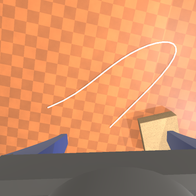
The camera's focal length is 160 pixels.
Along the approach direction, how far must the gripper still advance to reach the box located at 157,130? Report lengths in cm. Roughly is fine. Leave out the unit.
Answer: 21
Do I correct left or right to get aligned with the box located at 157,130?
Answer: right
